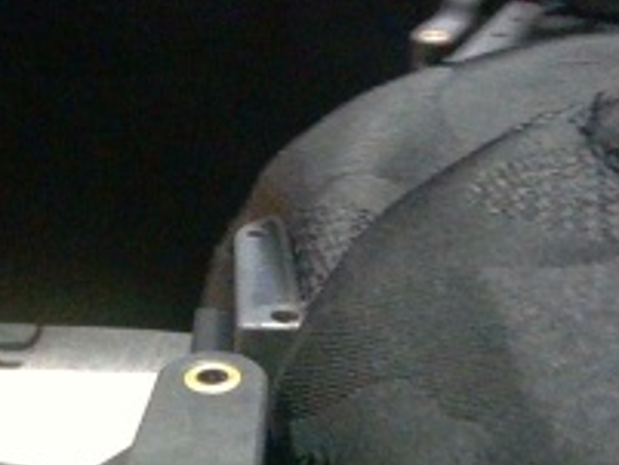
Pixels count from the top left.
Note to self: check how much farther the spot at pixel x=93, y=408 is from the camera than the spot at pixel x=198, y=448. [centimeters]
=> 44.7 cm
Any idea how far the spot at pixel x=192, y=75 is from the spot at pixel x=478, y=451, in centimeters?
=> 91.8 cm
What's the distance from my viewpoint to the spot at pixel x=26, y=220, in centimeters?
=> 109.8 cm
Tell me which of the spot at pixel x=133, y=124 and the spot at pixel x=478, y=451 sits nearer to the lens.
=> the spot at pixel x=478, y=451
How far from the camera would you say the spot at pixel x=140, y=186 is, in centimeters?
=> 102.4 cm
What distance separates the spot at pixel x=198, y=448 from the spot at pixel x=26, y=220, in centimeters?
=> 113.8 cm
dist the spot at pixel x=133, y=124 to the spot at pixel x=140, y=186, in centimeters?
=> 9.9 cm
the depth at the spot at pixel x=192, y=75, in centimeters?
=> 93.1 cm
